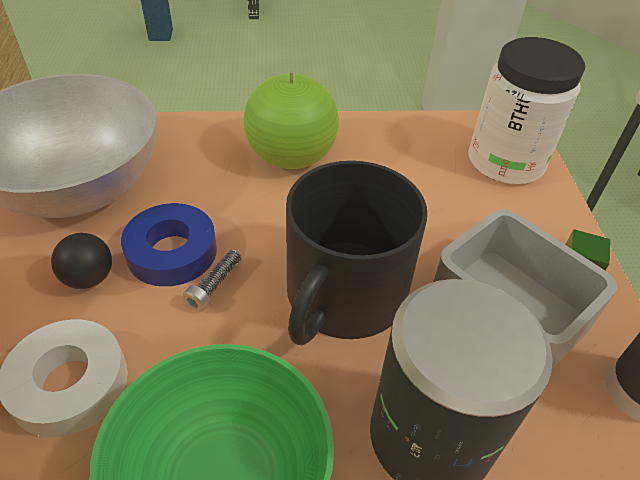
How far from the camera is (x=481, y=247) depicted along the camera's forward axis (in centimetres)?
42.4

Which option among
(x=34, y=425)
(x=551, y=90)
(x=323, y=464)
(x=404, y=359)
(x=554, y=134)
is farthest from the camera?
(x=554, y=134)

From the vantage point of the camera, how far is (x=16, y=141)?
0.482 meters

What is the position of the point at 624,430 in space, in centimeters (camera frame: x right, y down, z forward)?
(18.8, 11.8, 34.9)

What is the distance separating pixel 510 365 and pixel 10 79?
6.336 ft

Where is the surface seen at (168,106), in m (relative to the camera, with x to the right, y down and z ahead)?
(-0.559, -0.492, 2.083)

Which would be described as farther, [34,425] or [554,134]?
[554,134]

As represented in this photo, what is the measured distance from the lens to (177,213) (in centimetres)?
43.6

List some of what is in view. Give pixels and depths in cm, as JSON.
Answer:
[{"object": "tray", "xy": [532, 275], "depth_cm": 42.3}]

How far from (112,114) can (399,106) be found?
1.751 meters

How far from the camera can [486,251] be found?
439 millimetres

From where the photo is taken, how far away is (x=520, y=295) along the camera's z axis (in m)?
0.414

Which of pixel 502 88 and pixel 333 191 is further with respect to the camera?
pixel 502 88

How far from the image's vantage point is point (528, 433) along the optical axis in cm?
34.5

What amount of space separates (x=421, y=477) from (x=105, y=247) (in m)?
0.257

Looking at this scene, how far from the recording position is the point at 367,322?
0.374 metres

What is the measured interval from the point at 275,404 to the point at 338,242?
0.150 metres

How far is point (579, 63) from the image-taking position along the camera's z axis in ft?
1.434
